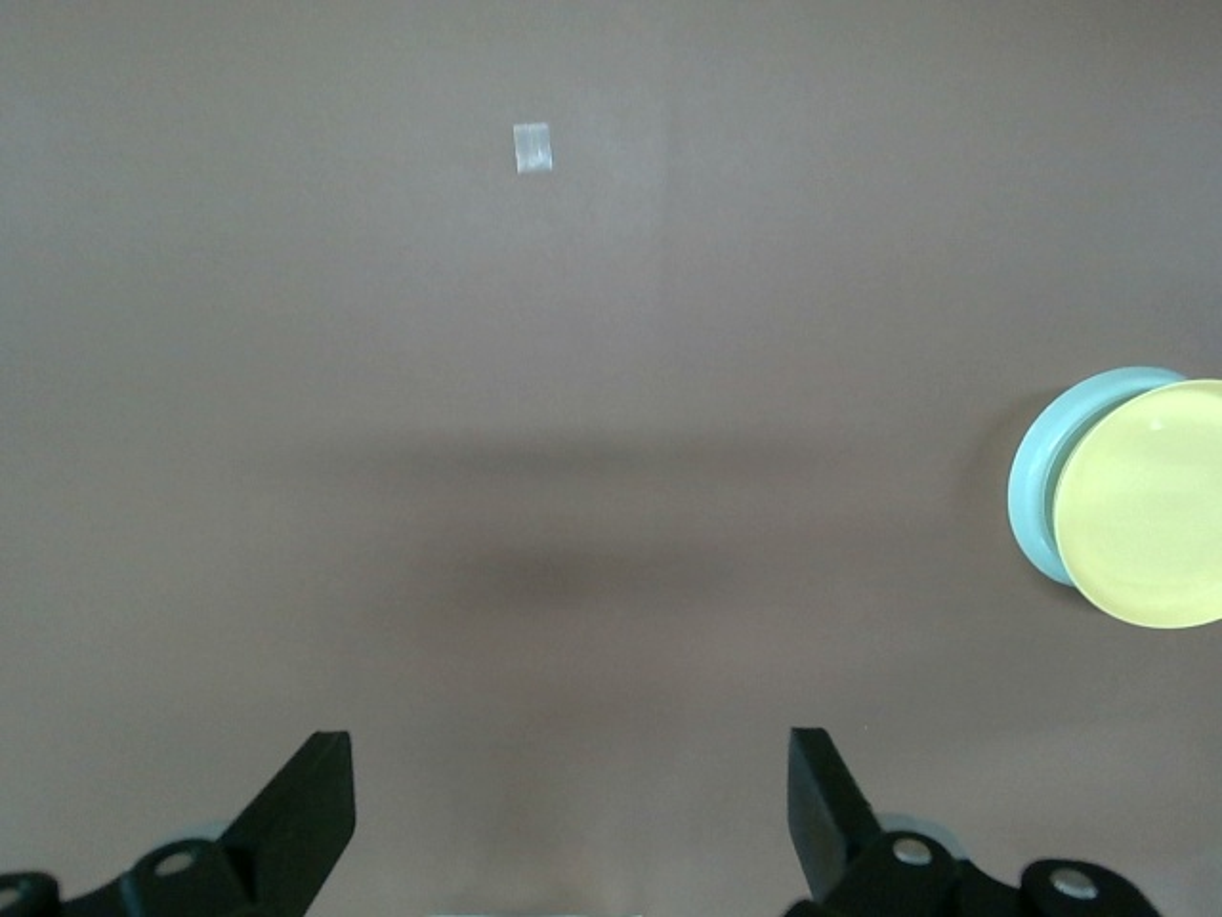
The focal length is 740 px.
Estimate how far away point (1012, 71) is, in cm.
50.3
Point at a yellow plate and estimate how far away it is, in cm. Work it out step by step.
Position in the image: (1138, 488)
Edges: (1137, 396), (1137, 623)
Size in pixels = 623 - 396 = 227 px
True size: about 17.5 cm
Distance = focal length * true size / size in pixels = 740 * 17.5 / 227 = 57.0 cm
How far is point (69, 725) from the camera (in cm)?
59.1
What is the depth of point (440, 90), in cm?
49.3
